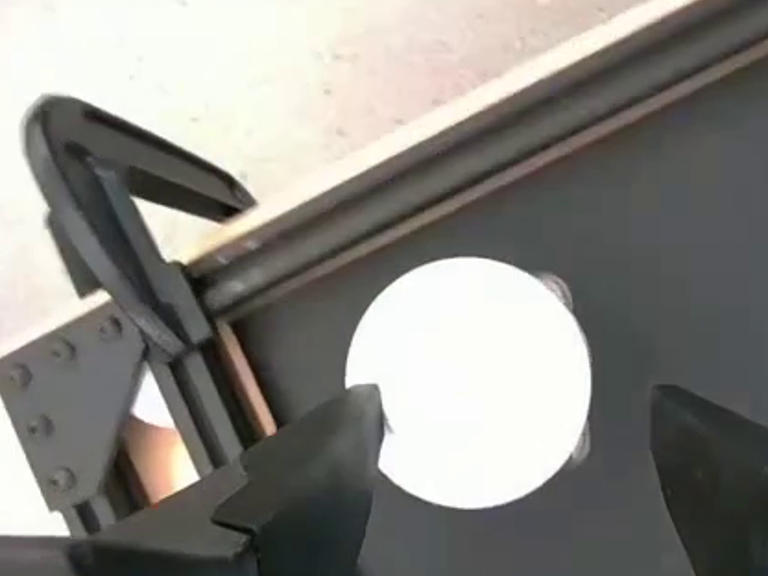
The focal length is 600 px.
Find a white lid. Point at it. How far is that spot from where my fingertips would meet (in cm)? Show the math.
Where the fingertips would meet: at (514, 421), depth ≈ 11.0 cm
White lid: at (469, 379), depth ≈ 10.8 cm
Ahead = object depth - fingertip depth = 10.8 - 11.0 = -0.2 cm
Right of the fingertips ≈ -0.8 cm
Down from the fingertips ≈ -0.8 cm
Straight-line distance = sqrt(ahead^2 + right^2 + down^2) = sqrt((-0.2)^2 + (-0.8)^2 + (-0.8)^2) = 1.1 cm
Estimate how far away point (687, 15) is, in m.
0.185
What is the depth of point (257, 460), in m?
0.076
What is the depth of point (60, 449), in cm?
20.6
